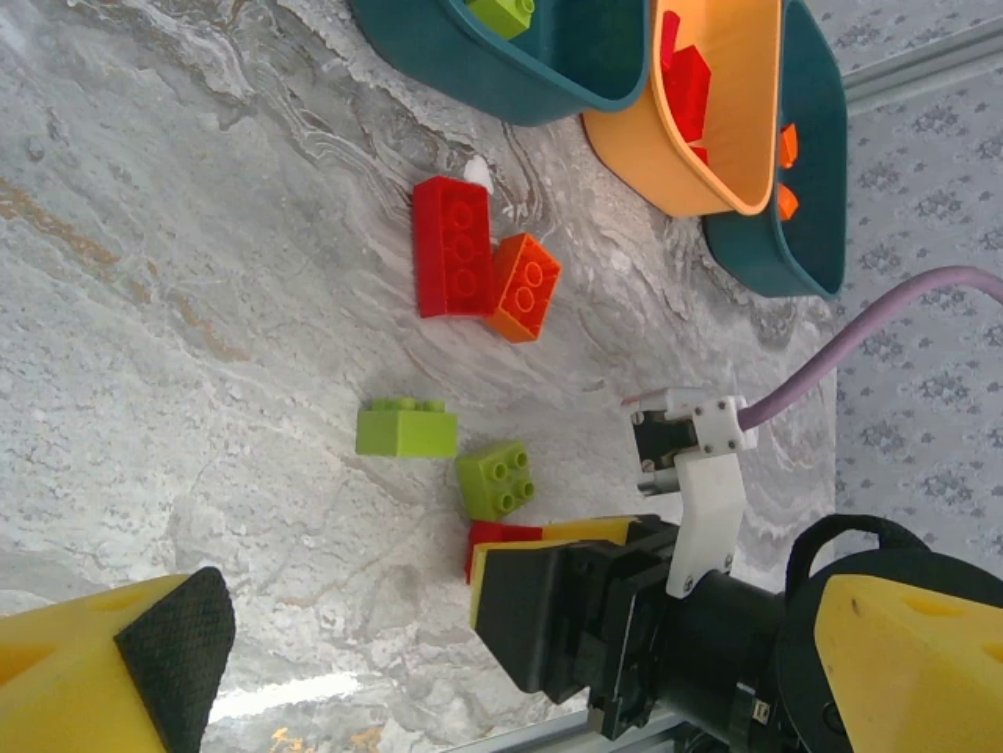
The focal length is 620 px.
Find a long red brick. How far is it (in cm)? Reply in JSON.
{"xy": [452, 250], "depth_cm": 28.6}
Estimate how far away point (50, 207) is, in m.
0.195
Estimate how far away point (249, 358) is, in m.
0.238
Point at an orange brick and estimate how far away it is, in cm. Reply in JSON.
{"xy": [525, 286], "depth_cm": 32.2}
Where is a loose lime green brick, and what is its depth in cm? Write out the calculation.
Position in the image: (405, 429)
Edges: (356, 425), (456, 429)
Size in pixels = √((456 - 356)² + (429 - 425)²) = 100 px
Real size ≈ 4.3 cm
Depth = focal length × real size / size in pixels = 620 × 4.3 / 100 = 26.7 cm
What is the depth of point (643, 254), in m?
0.442
